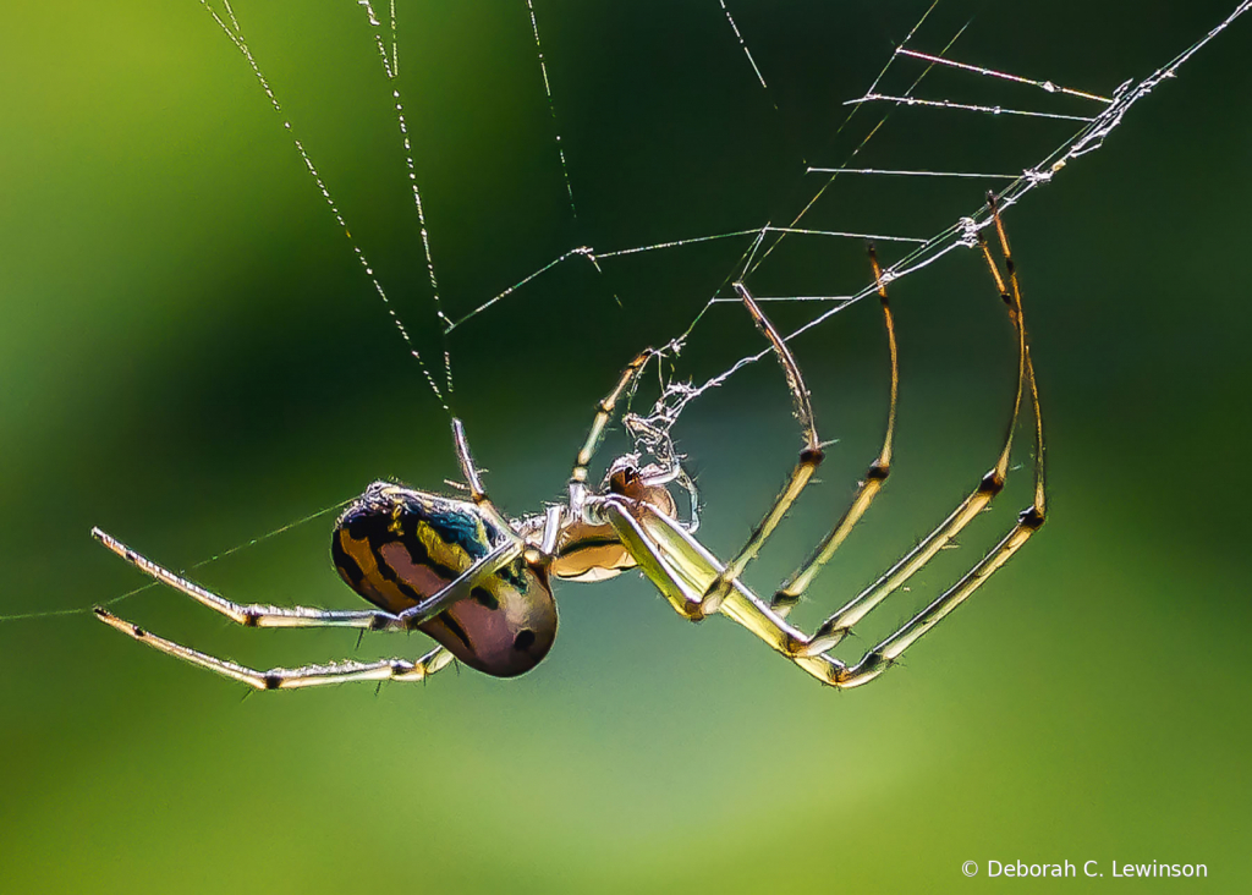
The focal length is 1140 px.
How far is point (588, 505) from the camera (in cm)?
2.4
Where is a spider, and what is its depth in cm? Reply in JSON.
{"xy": [596, 542], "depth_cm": 2.5}
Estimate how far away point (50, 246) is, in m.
0.033
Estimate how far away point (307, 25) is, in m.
0.033
